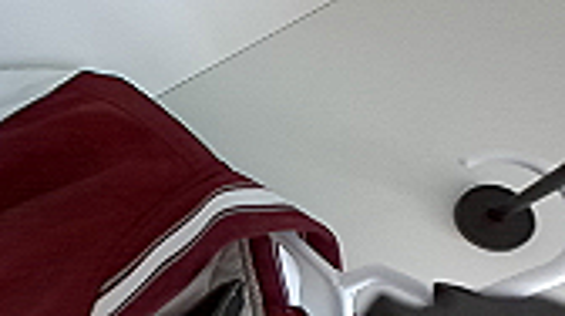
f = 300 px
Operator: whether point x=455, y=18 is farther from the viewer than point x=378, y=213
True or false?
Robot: True.
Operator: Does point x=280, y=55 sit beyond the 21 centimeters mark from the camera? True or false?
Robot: True.
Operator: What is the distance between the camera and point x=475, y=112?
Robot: That's 27.1 centimeters.
